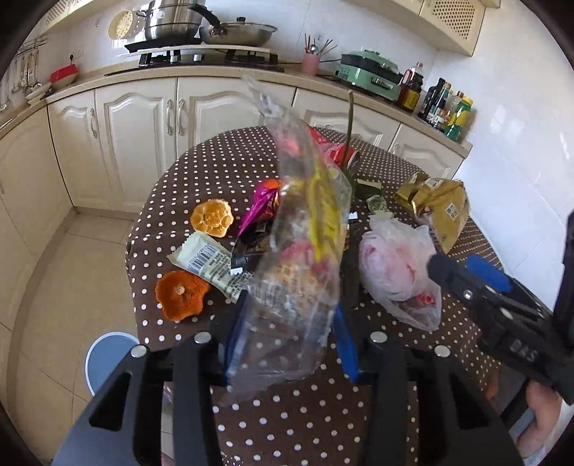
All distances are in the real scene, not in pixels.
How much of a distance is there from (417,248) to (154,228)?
20.7 cm

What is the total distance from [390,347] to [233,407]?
0.289 ft

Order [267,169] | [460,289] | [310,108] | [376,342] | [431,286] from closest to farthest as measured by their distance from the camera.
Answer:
[376,342] → [460,289] → [431,286] → [267,169] → [310,108]

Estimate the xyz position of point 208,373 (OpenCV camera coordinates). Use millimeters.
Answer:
(-27, 45, 60)

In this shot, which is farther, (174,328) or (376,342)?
(174,328)

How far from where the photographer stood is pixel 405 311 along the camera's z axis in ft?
0.451

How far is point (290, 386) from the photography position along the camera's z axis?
0.105m

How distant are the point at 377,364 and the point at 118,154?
1.051 meters

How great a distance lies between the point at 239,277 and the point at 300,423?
100mm

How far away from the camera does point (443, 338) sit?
0.468 feet

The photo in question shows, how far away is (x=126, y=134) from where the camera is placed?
61.9cm

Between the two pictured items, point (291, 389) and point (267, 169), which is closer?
point (291, 389)

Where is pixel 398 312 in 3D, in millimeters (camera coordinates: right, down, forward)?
(79, 53, 138)

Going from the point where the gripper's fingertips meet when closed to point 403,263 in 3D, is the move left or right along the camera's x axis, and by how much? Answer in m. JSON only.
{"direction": "right", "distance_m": 0.076}

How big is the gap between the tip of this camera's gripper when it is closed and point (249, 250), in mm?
43

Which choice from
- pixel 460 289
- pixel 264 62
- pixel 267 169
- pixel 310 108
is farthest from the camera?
pixel 264 62

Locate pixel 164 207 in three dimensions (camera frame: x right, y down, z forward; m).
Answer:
(-0.114, -0.030, 0.179)

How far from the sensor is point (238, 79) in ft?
1.768

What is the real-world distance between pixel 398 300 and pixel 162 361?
0.474 ft

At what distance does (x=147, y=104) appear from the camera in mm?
551

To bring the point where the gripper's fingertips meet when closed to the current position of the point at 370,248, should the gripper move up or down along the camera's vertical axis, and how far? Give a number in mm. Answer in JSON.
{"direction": "up", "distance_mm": 29}

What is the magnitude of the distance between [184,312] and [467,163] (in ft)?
3.593

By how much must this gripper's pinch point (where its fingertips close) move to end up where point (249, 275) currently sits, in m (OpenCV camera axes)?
(-0.026, -0.011, 0.011)

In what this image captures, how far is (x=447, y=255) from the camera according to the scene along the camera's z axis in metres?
0.223

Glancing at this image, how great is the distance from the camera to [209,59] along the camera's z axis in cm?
60.2

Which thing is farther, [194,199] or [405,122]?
[405,122]

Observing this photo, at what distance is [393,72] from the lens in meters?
0.584
